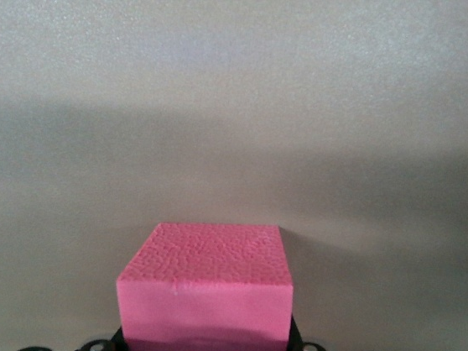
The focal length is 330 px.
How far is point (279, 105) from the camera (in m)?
0.14
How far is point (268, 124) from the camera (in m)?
0.15
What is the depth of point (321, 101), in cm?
14.2
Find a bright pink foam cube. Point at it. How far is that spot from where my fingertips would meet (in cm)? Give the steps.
Where the fingertips would meet: at (213, 328), depth: about 16.4 cm
Bright pink foam cube: at (206, 289), depth: about 11.1 cm
Ahead = object depth - fingertip depth = 11.1 - 16.4 = -5.3 cm
Right of the fingertips: about 0.1 cm
Down from the fingertips: about -3.4 cm
Straight-line distance = sqrt(ahead^2 + right^2 + down^2) = sqrt((-5.3)^2 + 0.1^2 + (-3.4)^2) = 6.3 cm
